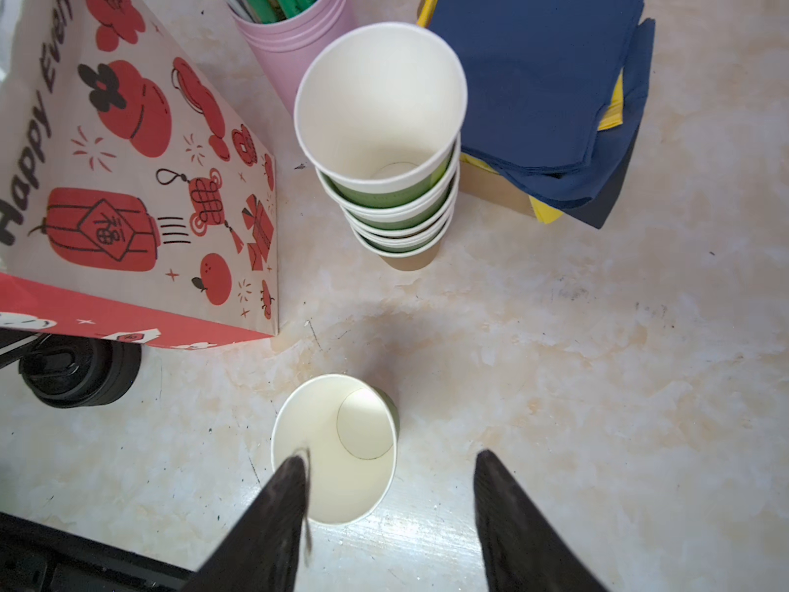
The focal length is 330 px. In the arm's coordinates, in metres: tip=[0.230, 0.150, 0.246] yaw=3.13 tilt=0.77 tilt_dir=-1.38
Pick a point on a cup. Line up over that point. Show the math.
Cup: pixel (335, 452)
Going straight down, the gripper lands at: (431, 409)
Offset right in the picture: about -0.089 m
Offset up in the picture: about -0.034 m
Picture right, in the arm's axes = (cos(yaw), sin(yaw)) = (cos(3.13), sin(3.13)) = (-1.000, 0.012)
Picture up, in the arm's axes = (-sin(yaw), cos(yaw)) = (-0.012, -1.000)
Move = offset right * picture right + offset up * picture up = -0.089 * (-1.000, 0.012) + (-0.034) * (-0.012, -1.000) = (0.089, 0.033) m
Target = tip + move = (0.230, 0.150) + (0.089, 0.033) = (0.319, 0.183) m
Length of the move = sqrt(0.089^2 + 0.033^2) = 0.095 m
Lined up before the move (within 0.02 m)? 0.095 >= 0.02, so no
